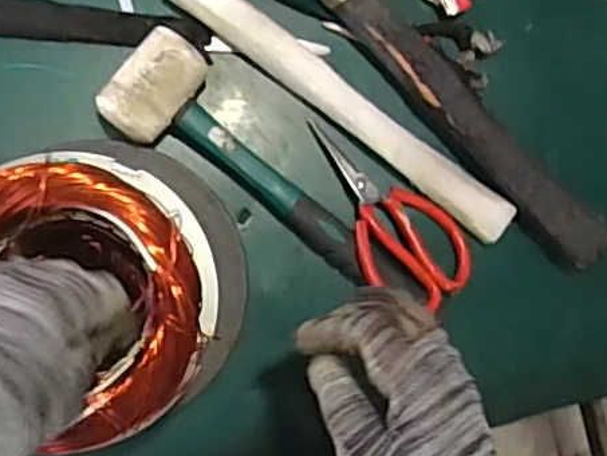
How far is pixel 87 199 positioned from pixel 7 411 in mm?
123

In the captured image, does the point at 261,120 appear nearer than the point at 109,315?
No

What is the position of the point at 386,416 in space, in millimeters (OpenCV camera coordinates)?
(39, 88, 351)

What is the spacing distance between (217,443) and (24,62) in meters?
0.306

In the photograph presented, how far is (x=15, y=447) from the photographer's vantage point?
28.3 cm

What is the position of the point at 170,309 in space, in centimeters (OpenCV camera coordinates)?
(-6.4, 3.9, 36.4)

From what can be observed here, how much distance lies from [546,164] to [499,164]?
0.051m

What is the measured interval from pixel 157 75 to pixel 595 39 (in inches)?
13.45

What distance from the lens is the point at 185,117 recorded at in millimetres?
510

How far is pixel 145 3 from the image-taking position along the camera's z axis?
53.1 centimetres

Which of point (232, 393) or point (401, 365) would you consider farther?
point (232, 393)

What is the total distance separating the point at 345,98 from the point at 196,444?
27.0 cm

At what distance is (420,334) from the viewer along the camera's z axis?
0.365 meters

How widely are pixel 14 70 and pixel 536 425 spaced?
3.726 ft

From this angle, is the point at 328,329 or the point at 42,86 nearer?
the point at 328,329

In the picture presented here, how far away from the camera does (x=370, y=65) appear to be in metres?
0.543

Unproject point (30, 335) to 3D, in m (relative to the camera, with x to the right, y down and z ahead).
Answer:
(-0.107, 0.042, 0.295)

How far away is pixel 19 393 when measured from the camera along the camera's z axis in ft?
0.932

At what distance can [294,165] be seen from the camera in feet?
1.807

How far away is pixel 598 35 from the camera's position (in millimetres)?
581

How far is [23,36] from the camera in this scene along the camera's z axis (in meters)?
0.506
